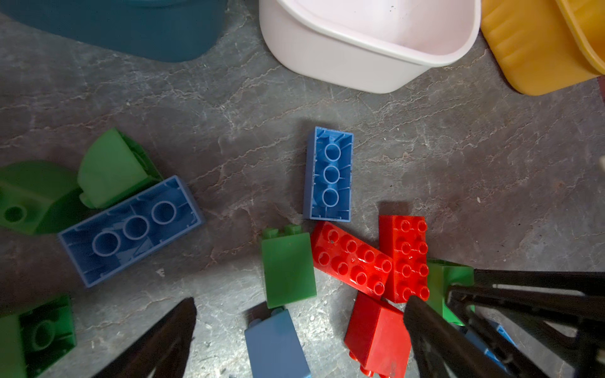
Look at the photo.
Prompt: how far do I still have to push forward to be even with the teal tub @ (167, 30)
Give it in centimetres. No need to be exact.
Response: It's 8 centimetres.

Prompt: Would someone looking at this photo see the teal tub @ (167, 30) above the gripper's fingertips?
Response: Yes.

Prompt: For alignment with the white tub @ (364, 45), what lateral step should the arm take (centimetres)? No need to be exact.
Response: 4 centimetres right, more or less.

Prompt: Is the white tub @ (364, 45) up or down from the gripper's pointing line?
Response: You'd move up.

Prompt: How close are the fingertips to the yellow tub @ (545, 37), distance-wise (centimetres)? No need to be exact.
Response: Looks like 32 centimetres.

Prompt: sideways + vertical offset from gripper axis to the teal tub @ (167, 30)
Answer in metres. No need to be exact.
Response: It's 0.07 metres left and 0.11 metres up in the gripper's frame.

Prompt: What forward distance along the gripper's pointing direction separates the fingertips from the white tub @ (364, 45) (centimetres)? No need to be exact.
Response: 8 centimetres ahead.

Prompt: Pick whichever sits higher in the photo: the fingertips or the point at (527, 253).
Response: In the photo, the point at (527, 253) appears higher than the fingertips.

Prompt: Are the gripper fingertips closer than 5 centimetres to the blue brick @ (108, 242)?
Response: no

